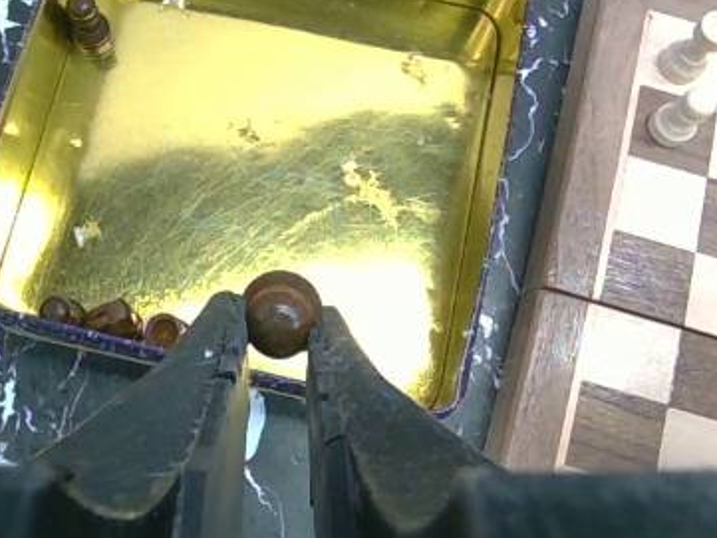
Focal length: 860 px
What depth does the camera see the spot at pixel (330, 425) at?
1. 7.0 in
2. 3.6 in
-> 2. 3.6 in
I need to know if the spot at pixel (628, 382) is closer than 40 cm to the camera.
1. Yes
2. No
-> 1. Yes
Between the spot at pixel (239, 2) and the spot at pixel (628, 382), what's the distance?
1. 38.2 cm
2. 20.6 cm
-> 2. 20.6 cm
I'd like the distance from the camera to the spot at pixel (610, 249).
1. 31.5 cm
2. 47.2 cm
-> 1. 31.5 cm
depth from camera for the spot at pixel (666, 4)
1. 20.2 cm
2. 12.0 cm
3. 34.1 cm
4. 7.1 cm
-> 3. 34.1 cm
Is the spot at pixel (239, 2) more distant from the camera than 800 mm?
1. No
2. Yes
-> 1. No
